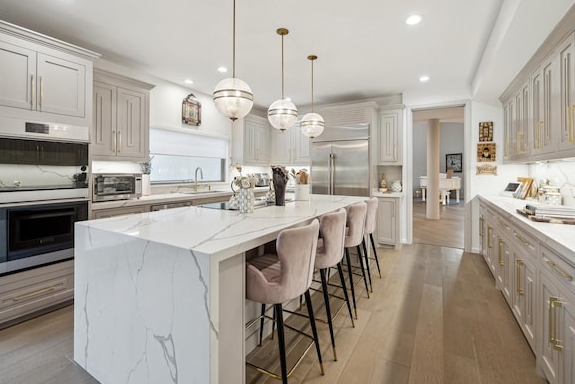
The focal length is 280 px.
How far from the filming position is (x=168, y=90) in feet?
14.1

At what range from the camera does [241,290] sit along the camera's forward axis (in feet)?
4.65

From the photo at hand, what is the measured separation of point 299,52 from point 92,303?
3121mm

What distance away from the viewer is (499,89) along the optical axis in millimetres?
3766

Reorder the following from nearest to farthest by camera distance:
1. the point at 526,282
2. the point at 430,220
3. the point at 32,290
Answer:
the point at 526,282 < the point at 32,290 < the point at 430,220

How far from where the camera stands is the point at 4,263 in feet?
7.50

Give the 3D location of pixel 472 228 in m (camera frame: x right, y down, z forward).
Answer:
(2.98, 0.58, 4.56)

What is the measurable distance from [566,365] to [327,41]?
311 centimetres

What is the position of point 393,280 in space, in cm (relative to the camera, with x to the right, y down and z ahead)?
(127, 106, 340)

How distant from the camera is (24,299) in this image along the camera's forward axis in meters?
2.40

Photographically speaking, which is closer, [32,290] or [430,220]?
[32,290]

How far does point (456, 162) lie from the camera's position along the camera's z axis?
1182 centimetres

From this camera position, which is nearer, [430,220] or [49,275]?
[49,275]

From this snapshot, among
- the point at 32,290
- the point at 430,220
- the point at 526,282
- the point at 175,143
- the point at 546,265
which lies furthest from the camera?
the point at 430,220

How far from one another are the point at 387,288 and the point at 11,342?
339cm

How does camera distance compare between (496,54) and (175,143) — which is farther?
(175,143)

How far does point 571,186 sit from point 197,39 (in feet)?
13.3

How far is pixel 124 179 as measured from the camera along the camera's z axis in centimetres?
326

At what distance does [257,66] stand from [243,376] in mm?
3498

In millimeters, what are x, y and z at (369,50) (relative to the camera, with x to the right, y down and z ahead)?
(950, -1643, 3228)

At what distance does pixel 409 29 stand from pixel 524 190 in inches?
98.6

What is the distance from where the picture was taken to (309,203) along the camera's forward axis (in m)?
2.97

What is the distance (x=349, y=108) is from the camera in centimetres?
497
